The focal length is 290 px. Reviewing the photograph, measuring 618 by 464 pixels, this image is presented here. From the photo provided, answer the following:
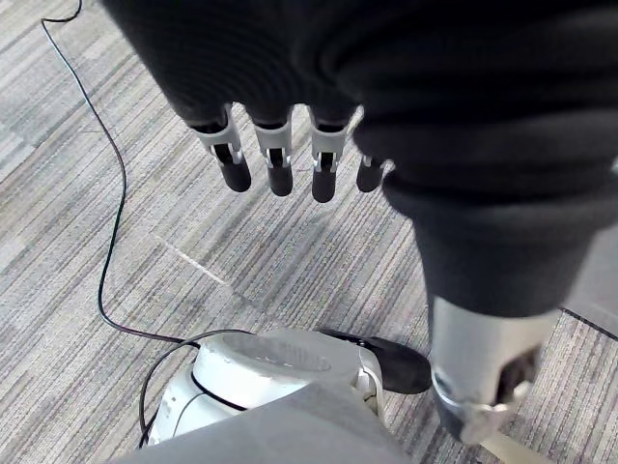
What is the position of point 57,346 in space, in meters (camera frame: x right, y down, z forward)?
(-0.434, 0.177, 0.490)

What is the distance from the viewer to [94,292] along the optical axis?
1.692 feet

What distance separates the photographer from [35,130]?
63.8cm

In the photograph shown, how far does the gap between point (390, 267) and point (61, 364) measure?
57.3 centimetres

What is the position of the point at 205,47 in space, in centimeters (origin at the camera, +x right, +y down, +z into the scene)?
(-2.4, -4.1, 6.3)

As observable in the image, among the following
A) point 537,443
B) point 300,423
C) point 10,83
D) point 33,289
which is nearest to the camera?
point 300,423

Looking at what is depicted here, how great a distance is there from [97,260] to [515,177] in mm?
651

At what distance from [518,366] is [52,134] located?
0.877 metres

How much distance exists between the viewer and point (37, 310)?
50.9 centimetres

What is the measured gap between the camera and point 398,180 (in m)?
0.067

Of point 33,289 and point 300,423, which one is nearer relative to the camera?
point 300,423

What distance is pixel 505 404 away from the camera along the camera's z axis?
0.094 m

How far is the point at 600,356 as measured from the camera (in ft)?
1.493

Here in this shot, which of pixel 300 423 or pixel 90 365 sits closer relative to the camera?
pixel 300 423

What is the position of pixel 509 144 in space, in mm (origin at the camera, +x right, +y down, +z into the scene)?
(33, -16, 49)

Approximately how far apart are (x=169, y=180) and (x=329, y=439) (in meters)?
0.573

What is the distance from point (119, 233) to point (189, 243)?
138 mm

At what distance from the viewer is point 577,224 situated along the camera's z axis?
0.053 meters

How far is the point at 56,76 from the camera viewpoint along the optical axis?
27.09 inches

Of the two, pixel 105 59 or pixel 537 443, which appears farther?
pixel 105 59

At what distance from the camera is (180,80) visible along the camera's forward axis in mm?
74

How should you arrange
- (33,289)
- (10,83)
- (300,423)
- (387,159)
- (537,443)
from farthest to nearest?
(10,83)
(33,289)
(537,443)
(300,423)
(387,159)

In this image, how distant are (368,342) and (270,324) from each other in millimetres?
161
